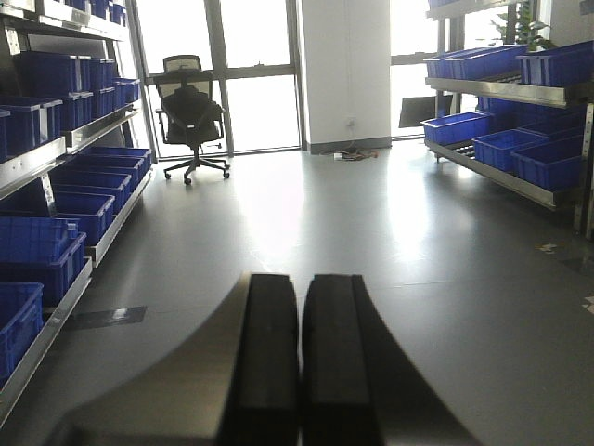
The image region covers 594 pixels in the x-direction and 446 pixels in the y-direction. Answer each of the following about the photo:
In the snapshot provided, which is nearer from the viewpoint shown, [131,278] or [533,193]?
[131,278]

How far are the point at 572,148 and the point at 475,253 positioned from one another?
1.01 metres

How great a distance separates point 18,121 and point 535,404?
1.85 metres

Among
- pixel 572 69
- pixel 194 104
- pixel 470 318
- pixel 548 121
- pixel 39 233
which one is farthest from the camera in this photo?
pixel 194 104

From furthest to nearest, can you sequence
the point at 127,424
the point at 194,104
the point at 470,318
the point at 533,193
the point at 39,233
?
the point at 194,104 → the point at 533,193 → the point at 470,318 → the point at 39,233 → the point at 127,424

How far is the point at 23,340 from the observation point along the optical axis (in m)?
1.35

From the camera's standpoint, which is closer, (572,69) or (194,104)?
(572,69)

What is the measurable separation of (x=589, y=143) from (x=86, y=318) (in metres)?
2.50

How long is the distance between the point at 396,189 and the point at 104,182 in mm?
2060

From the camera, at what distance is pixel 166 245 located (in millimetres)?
2725

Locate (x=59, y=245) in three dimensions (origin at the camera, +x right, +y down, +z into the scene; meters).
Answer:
(-0.836, 0.158, 1.700)

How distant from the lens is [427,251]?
2.38 metres

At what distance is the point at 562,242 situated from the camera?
2.36 metres

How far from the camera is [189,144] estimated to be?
13.349 feet

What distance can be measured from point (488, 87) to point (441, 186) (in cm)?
79.4

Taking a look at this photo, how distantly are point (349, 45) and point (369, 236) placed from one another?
2713 millimetres

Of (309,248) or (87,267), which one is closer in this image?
(87,267)

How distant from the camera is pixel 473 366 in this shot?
1.51 meters

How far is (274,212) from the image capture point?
10.428ft

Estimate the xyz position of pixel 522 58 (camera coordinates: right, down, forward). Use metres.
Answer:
(1.308, -0.806, 2.564)

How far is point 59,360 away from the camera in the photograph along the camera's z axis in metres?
1.71

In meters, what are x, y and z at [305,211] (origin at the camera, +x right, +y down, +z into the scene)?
(0.133, 0.058, 3.150)

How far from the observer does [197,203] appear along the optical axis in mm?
3509
